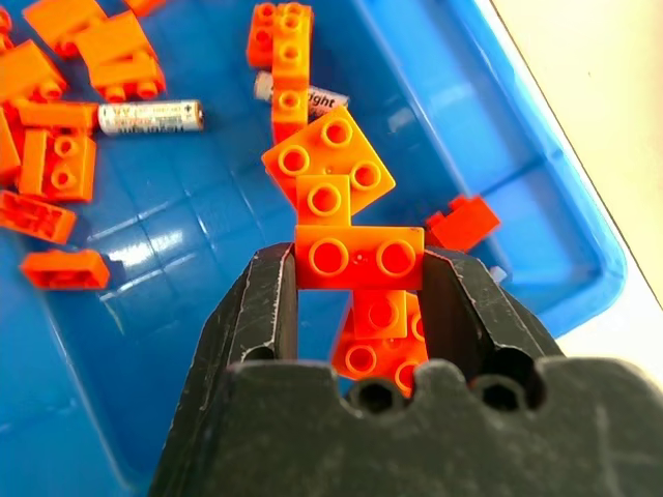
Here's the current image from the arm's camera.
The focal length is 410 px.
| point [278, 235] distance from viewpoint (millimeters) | 193 |
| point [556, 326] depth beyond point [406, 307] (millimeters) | 21 |
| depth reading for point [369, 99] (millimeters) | 202 |
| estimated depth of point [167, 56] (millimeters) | 203 |
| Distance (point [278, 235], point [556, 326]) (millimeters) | 120 |
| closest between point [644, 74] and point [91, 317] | point [91, 317] |
